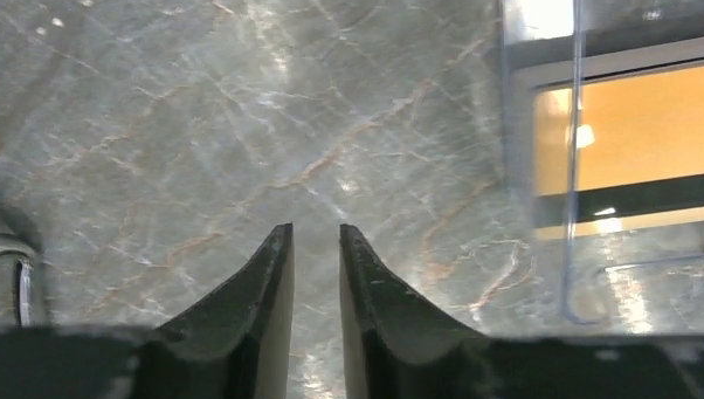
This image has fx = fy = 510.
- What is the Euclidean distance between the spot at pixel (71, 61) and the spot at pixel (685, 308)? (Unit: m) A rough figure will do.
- 0.27 m.
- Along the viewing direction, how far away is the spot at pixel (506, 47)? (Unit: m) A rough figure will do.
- 0.17 m.
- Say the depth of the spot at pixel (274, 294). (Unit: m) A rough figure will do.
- 0.09 m.
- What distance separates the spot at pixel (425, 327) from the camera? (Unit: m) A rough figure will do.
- 0.08 m.
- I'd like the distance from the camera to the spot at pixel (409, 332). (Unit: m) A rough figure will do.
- 0.07 m.
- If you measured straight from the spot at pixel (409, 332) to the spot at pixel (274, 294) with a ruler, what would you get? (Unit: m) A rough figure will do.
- 0.03 m.
